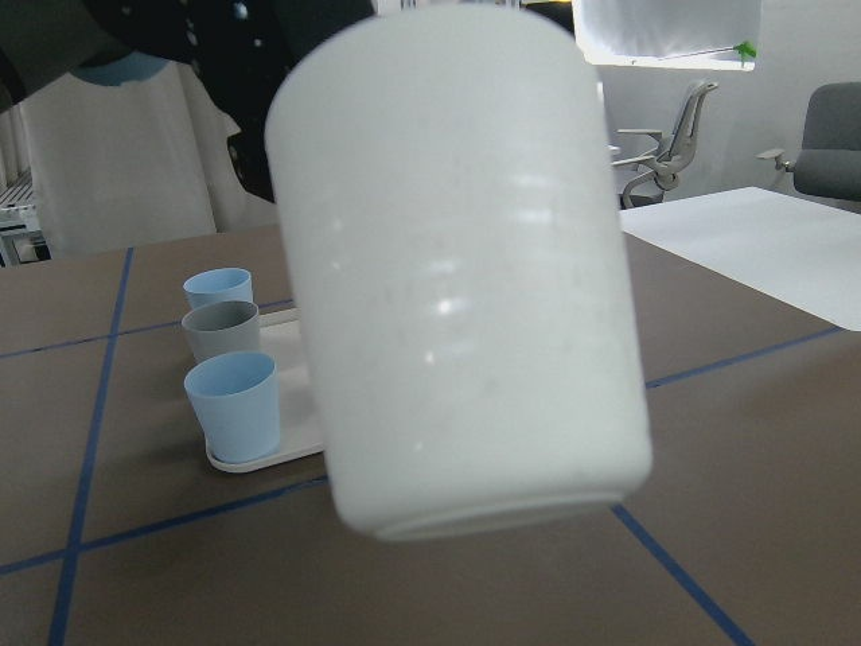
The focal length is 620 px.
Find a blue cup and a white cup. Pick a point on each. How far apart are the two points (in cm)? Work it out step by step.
Blue cup: at (229, 283), depth ~ 74.4 cm
White cup: at (437, 140), depth ~ 12.9 cm
Gap across the image ~ 24.4 cm
Depth gap = 74.4 - 12.9 = 61.5 cm
Total distance = sqrt(gap across the image**2 + depth gap**2) = sqrt(24.4**2 + 61.5**2) = 66.2 cm
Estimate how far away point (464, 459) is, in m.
0.120
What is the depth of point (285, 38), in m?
0.219
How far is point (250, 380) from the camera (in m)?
0.562
